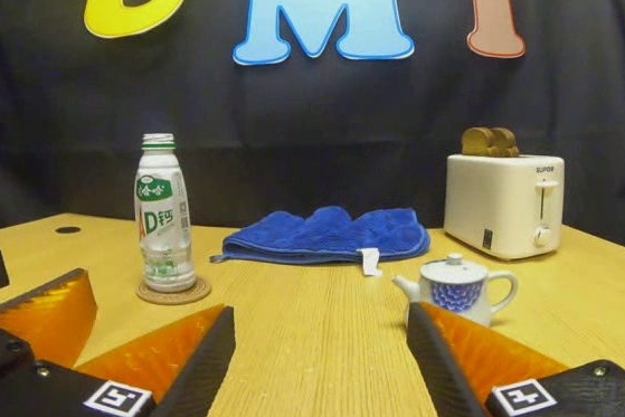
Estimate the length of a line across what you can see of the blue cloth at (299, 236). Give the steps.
Physical span ≈ 31.5 cm
Edges: (224, 241), (425, 229)
Span in the image = √((425 − 224)² + (241 − 229)²) = 201 px
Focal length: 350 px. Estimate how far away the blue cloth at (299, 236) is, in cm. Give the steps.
Depth = focal length × physical span ÷ span in the image = 350 × 31.5 ÷ 201 = 54.9 cm
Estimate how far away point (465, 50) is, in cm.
66.0
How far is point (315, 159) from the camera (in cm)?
69.0
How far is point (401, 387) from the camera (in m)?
0.195
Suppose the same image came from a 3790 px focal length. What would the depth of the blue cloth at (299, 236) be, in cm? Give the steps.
Depth = focal length × physical span ÷ span in the image = 3790 × 31.5 ÷ 201 = 594.0 cm
